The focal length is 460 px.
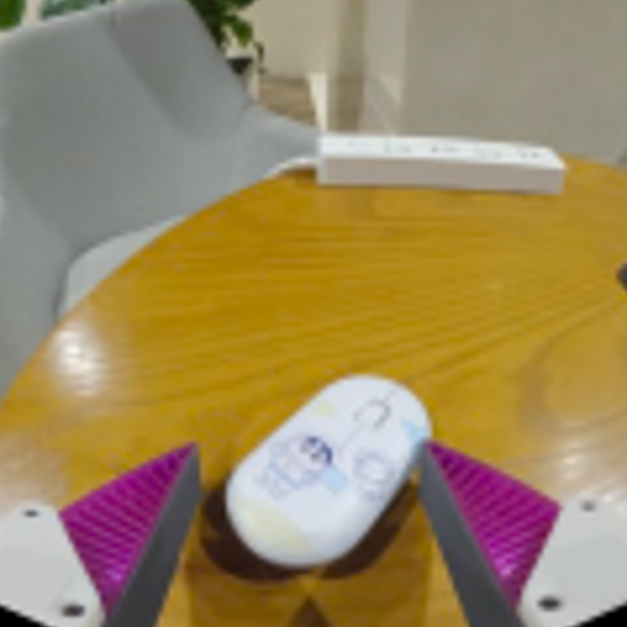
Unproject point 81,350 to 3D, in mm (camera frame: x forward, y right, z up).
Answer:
(249, -137, -24)

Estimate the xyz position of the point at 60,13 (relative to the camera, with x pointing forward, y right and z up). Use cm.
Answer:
(77.8, -59.5, 68.5)

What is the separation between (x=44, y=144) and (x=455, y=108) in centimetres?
78.3

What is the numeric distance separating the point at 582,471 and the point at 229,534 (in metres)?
0.172

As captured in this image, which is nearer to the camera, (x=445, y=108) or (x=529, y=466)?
(x=529, y=466)

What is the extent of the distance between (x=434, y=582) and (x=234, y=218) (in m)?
0.283

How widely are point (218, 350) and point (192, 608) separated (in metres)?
0.141

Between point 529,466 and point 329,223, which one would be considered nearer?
point 529,466

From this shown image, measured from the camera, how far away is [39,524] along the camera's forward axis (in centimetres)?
9.1

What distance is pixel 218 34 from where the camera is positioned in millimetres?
1283

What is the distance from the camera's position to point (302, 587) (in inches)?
6.46

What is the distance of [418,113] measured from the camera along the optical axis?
0.794 metres

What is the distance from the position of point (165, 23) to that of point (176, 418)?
2.791 ft

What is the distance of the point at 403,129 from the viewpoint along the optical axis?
817 mm

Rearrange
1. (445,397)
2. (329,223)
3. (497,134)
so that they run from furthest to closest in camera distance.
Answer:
(497,134)
(329,223)
(445,397)

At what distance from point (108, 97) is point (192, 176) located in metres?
0.242

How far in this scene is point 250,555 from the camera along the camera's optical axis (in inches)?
6.81

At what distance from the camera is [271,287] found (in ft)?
0.956

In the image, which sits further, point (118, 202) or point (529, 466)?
point (118, 202)

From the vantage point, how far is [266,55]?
111.12 inches

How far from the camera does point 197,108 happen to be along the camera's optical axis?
2.766 feet

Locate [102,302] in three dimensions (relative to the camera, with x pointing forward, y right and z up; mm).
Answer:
(278, -137, 5)

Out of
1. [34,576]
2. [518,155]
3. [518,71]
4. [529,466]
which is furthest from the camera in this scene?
[518,71]
